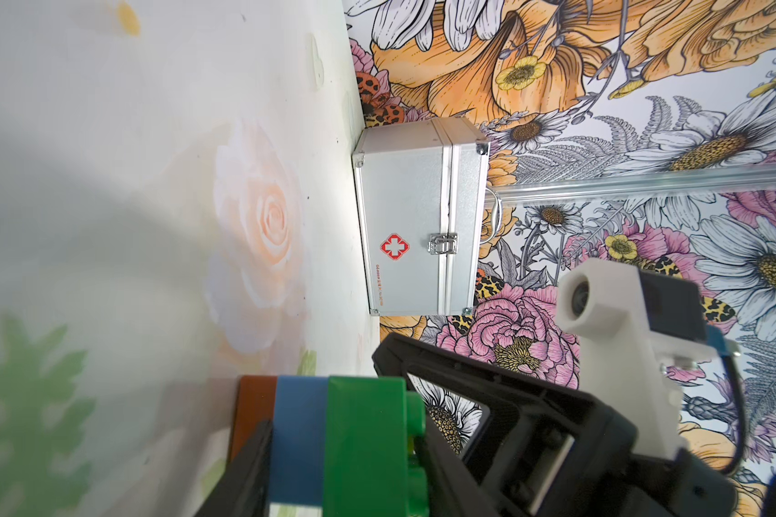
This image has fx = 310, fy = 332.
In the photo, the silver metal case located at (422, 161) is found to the right of the gripper.
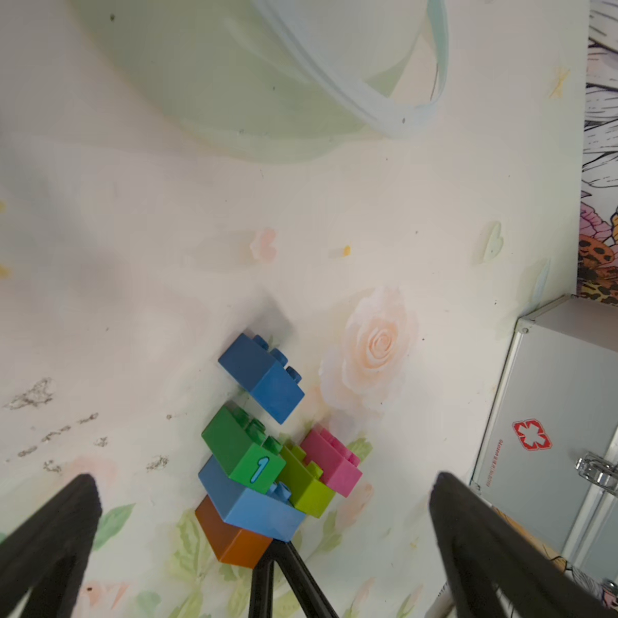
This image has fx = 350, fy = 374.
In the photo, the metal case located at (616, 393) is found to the right of the gripper.
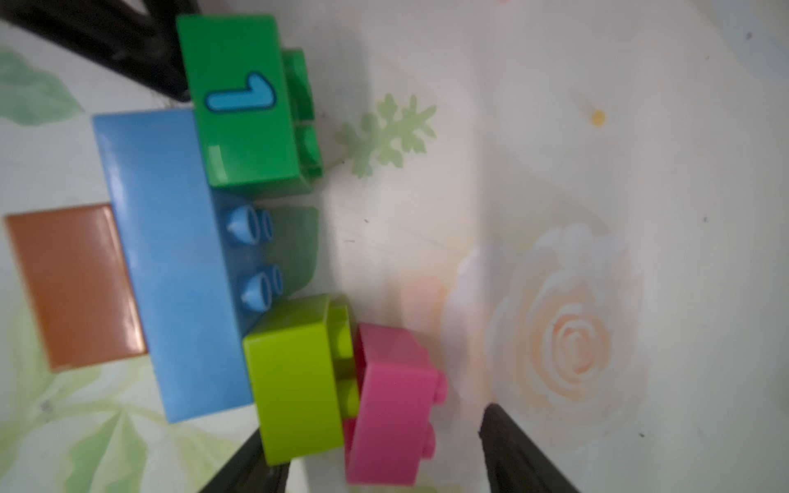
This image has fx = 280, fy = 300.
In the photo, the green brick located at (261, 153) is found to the left of the gripper.
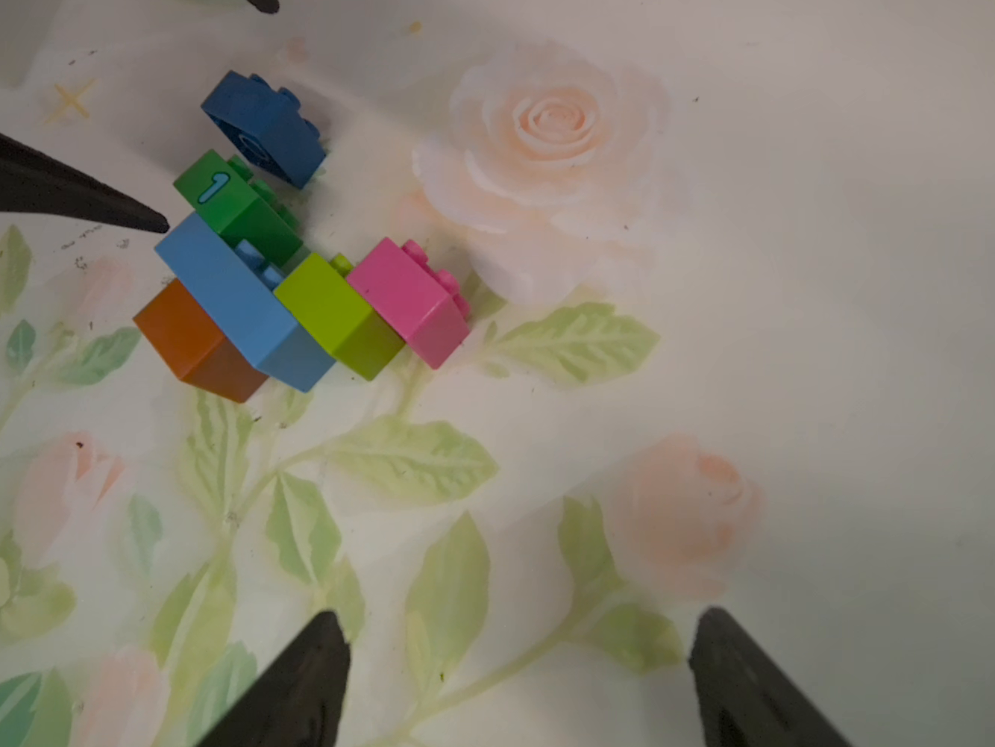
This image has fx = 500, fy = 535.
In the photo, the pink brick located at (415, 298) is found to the left of the gripper.
